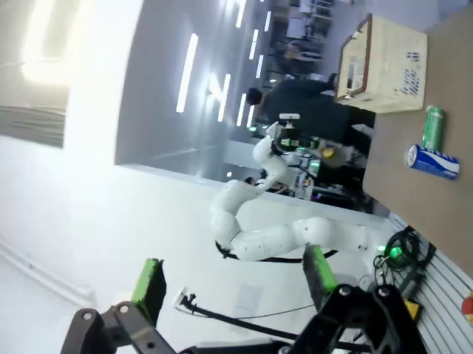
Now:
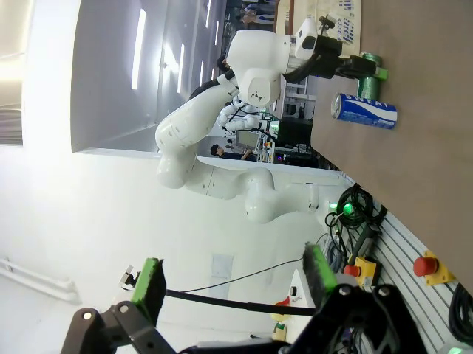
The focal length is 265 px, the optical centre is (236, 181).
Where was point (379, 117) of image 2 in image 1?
[445, 168]
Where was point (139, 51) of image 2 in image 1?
[187, 76]
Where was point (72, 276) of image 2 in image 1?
[93, 285]
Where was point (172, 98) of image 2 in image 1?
[213, 126]
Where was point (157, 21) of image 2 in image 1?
[207, 48]
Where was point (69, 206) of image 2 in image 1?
[102, 217]
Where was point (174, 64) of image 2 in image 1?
[218, 93]
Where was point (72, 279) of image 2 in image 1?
[93, 287]
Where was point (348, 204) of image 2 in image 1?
[395, 248]
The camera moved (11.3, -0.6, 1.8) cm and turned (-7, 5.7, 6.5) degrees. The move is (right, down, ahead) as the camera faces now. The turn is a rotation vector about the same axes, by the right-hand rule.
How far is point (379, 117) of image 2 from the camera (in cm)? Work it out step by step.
Same point in image 1: (445, 168)
Lens distortion: too large to triangulate
Depth by eye ≈ 45.8 cm
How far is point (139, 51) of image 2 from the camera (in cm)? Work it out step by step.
Same point in image 1: (187, 76)
Lens distortion: too large to triangulate
Depth by eye ≈ 274.4 cm
